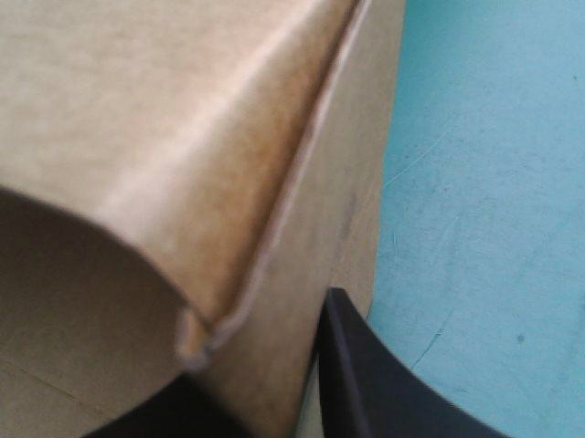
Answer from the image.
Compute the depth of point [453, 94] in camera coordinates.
about 11.5 in
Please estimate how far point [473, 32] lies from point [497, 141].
about 3.6 in
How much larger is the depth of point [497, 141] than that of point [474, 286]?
about 1.5 in
